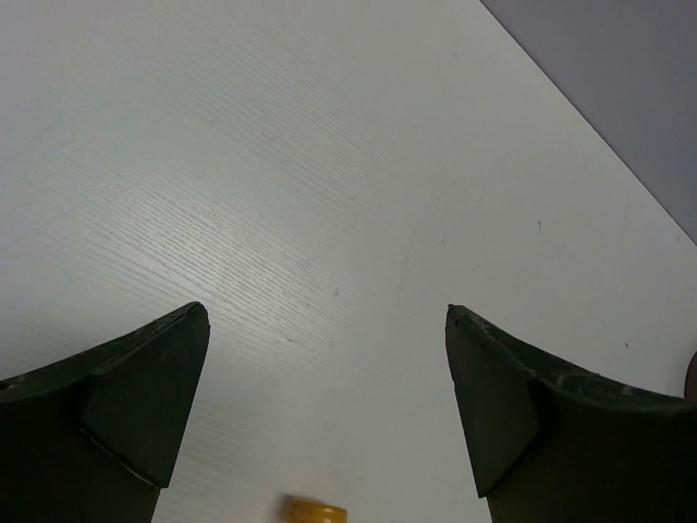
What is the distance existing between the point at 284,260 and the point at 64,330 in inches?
5.70

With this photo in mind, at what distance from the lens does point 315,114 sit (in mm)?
340

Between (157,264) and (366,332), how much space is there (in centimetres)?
16.5

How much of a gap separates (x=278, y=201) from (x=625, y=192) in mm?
476

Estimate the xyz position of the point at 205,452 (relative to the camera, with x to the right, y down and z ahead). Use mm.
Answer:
(-88, 122, 278)

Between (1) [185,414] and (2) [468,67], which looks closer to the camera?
(1) [185,414]

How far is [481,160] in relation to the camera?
425 millimetres

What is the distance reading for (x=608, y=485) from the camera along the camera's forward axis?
0.202 ft

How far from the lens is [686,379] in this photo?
579 millimetres

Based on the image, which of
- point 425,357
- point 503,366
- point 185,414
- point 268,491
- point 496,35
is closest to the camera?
point 503,366

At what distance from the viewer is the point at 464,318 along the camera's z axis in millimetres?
127

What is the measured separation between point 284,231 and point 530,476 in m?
0.257

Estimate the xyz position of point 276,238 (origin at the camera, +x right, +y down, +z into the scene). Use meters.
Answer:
(-0.047, -0.020, 0.315)

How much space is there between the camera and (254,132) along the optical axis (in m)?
0.314

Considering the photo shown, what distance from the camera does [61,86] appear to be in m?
0.257

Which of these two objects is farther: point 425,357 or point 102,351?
point 425,357

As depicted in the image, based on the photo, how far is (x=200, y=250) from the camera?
0.947ft
